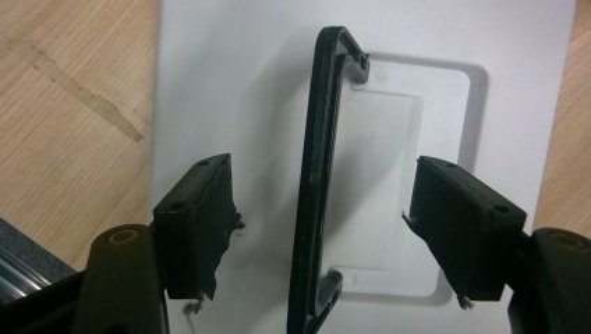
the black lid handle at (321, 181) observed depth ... 9 centimeters
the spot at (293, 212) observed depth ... 14 centimeters
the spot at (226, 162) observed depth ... 10 centimeters
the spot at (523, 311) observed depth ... 6 centimeters
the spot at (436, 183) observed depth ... 9 centimeters
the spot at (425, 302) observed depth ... 15 centimeters
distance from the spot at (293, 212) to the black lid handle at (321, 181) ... 5 centimeters
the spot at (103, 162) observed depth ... 16 centimeters
